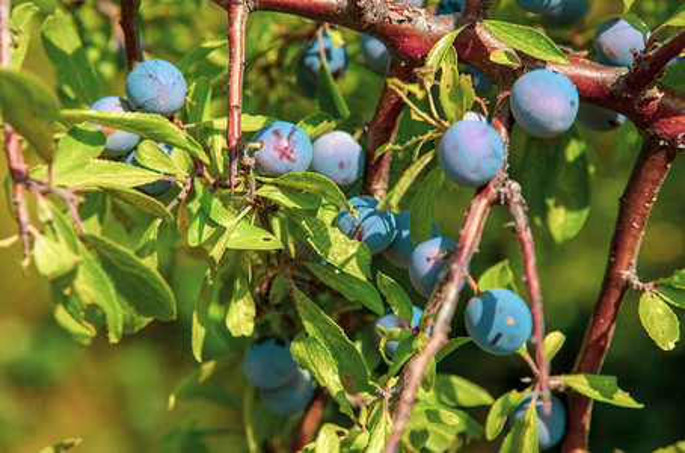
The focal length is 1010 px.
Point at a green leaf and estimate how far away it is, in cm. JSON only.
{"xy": [142, 127], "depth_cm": 19.0}
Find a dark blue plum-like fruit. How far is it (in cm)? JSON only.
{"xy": [543, 103], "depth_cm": 20.3}
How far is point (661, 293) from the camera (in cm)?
21.9
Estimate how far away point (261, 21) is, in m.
0.266
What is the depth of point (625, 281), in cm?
23.2
